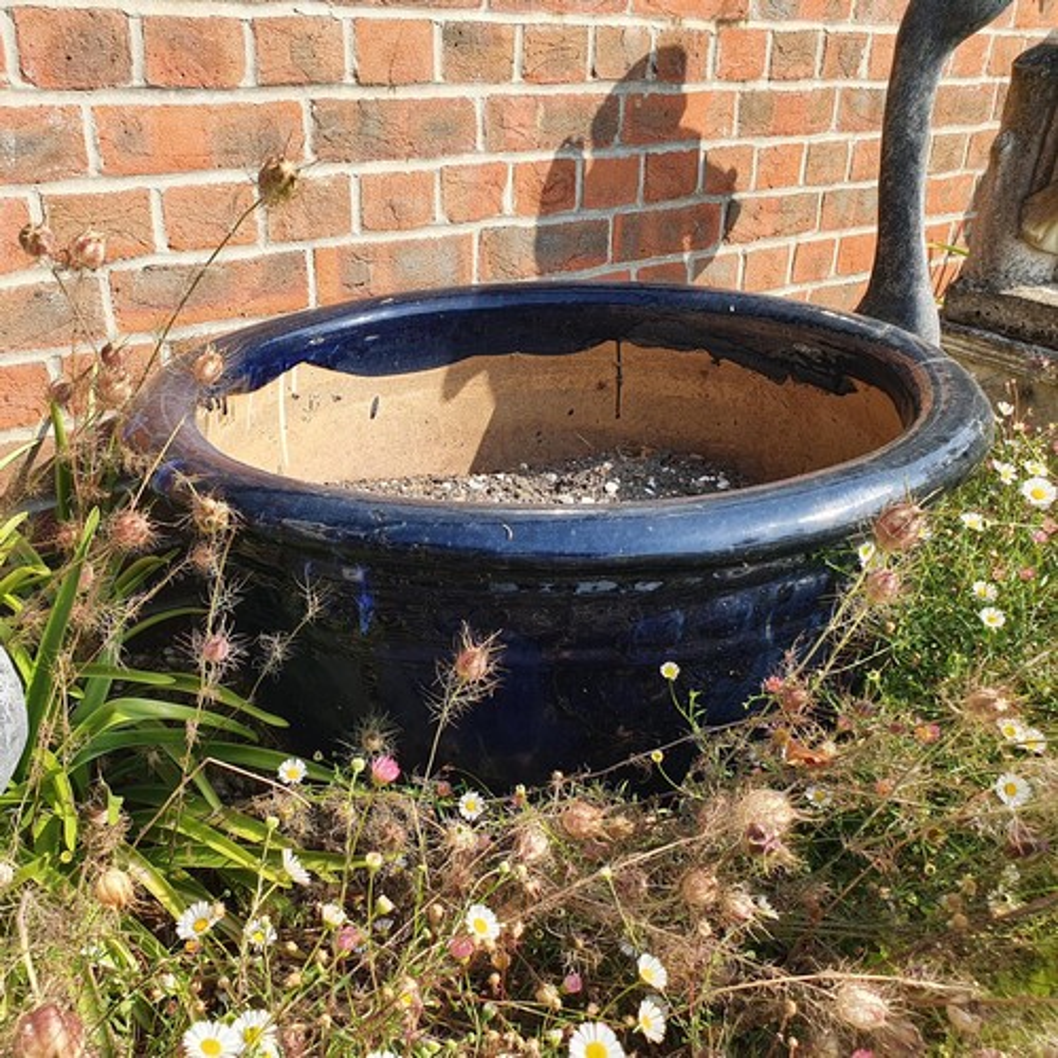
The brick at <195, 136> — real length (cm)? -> 21
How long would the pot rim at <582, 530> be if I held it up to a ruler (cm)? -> 72
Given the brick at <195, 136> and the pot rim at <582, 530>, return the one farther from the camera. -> brick
